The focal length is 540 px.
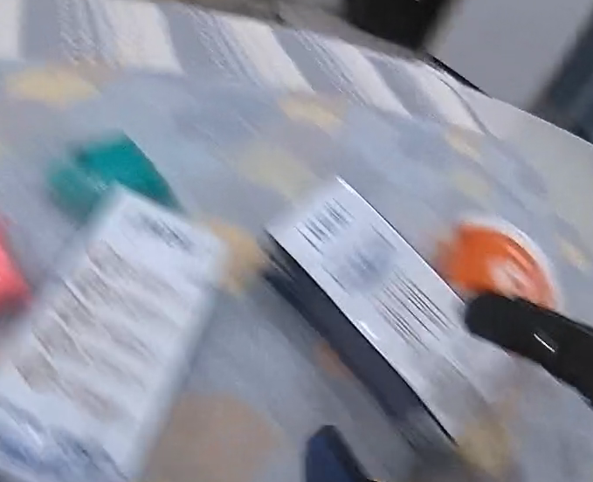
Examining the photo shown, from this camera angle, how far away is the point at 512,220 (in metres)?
0.448

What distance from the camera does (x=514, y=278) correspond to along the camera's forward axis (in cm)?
30.3

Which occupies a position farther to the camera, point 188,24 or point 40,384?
point 188,24

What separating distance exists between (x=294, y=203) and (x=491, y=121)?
1.370 ft

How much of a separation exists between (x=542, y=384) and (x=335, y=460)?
0.945ft

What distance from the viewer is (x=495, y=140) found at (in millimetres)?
584

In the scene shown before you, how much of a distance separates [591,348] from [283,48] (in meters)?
0.409

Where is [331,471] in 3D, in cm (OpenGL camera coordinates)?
(0.9, -4.5, -10.0)

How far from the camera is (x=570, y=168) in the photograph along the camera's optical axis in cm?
70.4

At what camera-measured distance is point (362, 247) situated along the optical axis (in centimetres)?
25.3

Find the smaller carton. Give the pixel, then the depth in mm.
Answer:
(98,350), 155 mm

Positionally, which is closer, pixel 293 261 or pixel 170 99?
pixel 293 261

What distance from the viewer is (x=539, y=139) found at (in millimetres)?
706

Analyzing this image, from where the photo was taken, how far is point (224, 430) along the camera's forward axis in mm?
203

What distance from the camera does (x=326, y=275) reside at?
243 millimetres

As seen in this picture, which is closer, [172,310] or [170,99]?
[172,310]

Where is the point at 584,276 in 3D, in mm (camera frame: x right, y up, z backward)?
(288, -25, -474)

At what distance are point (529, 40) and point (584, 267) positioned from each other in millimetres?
1646
